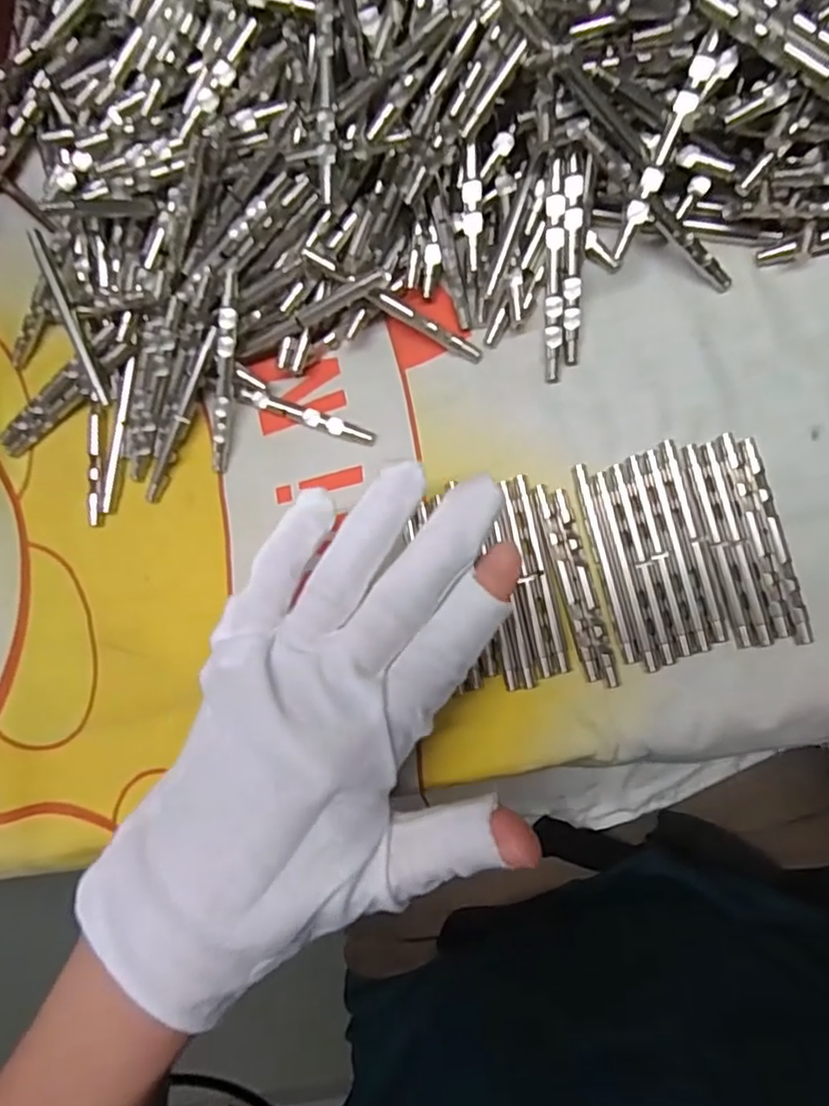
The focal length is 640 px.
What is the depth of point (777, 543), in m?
0.206
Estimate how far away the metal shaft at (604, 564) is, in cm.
21.7
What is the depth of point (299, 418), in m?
0.232
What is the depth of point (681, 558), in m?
0.208
